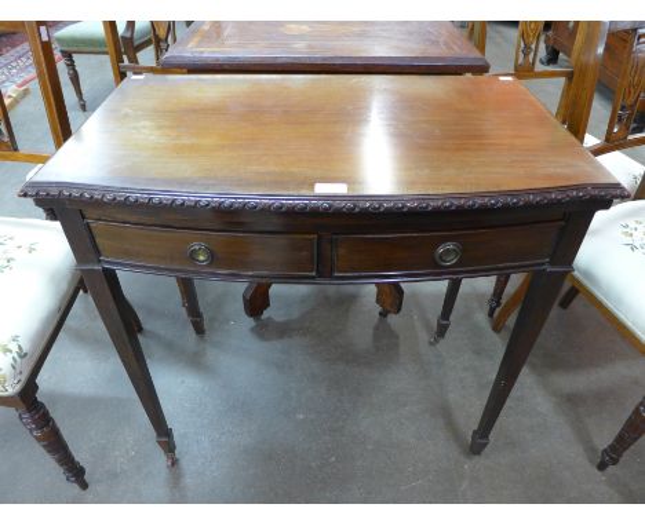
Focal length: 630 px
Let me check the distance from the chair seat cushion at pixel [94, 36] to the wooden table behind at pixel [327, 47]. Use feet. A rough figure will do. Just the number.
Answer: 5
Depth to the wooden table behind, please. Use feet. A rough figure will do. Just the number.
Answer: 5
